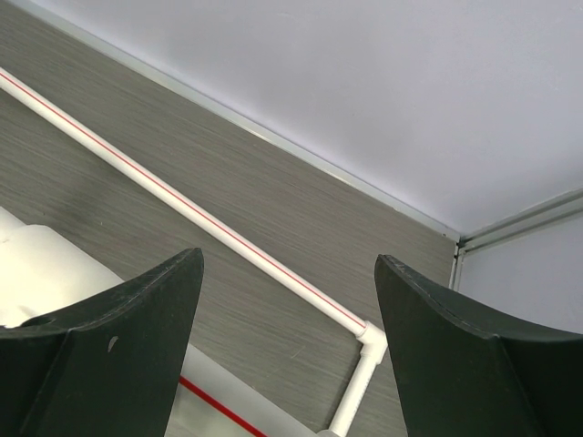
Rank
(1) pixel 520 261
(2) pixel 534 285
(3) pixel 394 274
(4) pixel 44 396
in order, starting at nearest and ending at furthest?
1. (4) pixel 44 396
2. (3) pixel 394 274
3. (2) pixel 534 285
4. (1) pixel 520 261

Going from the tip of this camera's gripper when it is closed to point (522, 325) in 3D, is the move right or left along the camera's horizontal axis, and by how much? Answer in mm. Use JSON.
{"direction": "right", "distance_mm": 52}

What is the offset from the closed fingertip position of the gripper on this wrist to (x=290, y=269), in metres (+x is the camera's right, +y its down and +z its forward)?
(-0.002, 0.065, 0.424)

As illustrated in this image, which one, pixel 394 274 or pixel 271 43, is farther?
pixel 271 43

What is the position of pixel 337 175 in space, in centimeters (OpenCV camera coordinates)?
(8.4, -8.1, 67.2)

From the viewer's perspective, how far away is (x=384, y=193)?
0.695m

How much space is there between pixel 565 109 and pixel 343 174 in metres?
0.344

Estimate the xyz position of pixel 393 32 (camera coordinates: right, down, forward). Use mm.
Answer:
(125, -232, 441)

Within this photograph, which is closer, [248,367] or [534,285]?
[248,367]

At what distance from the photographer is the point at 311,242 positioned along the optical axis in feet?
1.981

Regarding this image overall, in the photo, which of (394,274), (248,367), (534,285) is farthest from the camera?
(534,285)

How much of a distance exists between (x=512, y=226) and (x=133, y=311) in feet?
2.307

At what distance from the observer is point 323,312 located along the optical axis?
562 millimetres

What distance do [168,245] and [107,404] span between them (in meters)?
0.472

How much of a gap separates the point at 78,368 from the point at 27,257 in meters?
0.076

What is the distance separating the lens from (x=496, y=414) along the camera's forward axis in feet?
0.211

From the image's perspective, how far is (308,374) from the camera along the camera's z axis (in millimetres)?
525

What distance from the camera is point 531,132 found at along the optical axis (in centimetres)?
49.0

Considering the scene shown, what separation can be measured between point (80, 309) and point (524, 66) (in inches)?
20.07

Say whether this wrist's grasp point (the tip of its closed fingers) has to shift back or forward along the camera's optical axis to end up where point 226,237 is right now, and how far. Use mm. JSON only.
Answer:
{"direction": "forward", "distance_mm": 388}

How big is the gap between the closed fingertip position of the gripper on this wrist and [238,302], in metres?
0.403

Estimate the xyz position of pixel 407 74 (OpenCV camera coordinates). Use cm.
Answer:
(15.6, -19.6, 48.2)

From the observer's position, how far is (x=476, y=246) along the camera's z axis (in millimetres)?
707

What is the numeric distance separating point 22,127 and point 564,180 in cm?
81.7

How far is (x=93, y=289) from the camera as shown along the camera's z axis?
0.123 meters

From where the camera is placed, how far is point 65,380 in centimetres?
6.3

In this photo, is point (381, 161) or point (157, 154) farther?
point (381, 161)
